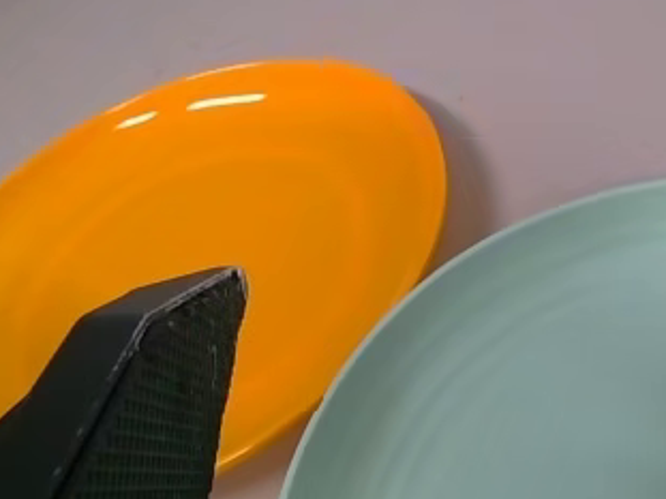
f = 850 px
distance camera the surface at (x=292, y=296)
Maybe 0.270 m.
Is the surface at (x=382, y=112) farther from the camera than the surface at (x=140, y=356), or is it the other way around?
The surface at (x=382, y=112) lies farther out.
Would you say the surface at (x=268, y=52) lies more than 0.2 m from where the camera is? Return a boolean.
True
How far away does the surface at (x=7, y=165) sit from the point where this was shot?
About 0.423 m from the camera.
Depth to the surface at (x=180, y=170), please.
The camera is 0.349 m from the surface at (x=180, y=170).
